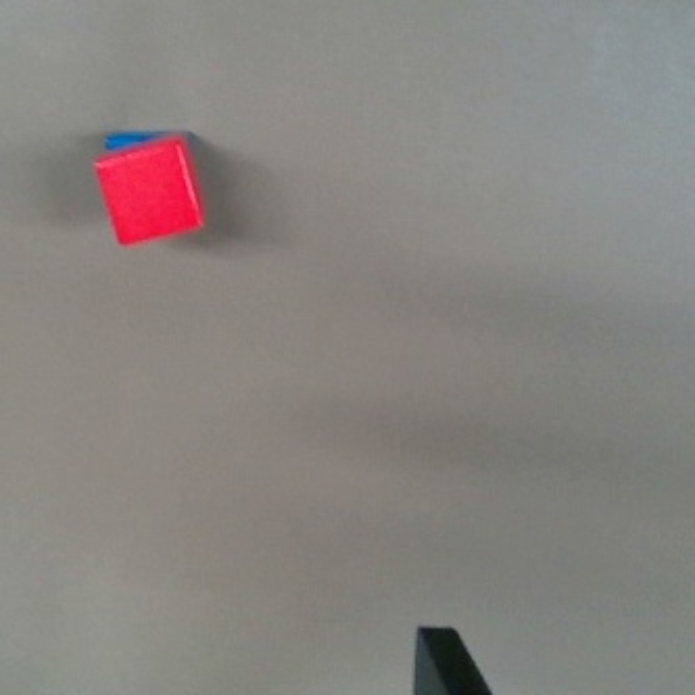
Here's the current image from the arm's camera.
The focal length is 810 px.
Operator: Exceeds 0.022 metres in width: the red block?
Robot: Yes
Operator: How far is the red block from me, looking through this camera (m)?
Robot: Its depth is about 0.443 metres.
